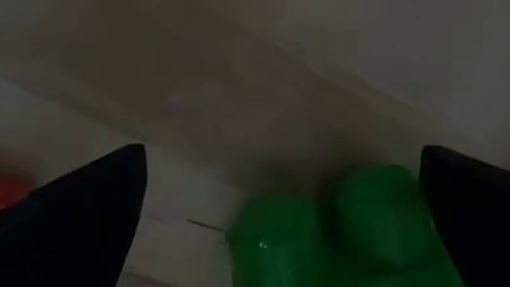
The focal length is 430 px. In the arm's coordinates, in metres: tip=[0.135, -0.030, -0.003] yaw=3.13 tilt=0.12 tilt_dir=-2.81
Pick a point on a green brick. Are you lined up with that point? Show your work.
Green brick: pixel (340, 242)
Where the gripper would land: (280, 142)
Error right in the picture ~ 0.012 m
Error up in the picture ~ -0.021 m
Picture right, in the arm's axes = (cos(yaw), sin(yaw)) = (cos(3.13), sin(3.13)) = (-1.000, 0.012)
Picture up, in the arm's axes = (-sin(yaw), cos(yaw)) = (-0.012, -1.000)
Move = error right * picture right + error up * picture up = 0.012 * (-1.000, 0.012) + (-0.021) * (-0.012, -1.000) = (-0.012, 0.021) m
Target = tip + move = (0.135, -0.030) + (-0.012, 0.021) = (0.123, -0.009) m
Distance to move = sqrt((-0.012)**2 + 0.021**2) = 0.024 m
Lined up (within 0.02 m)? 0.024 >= 0.02, so no
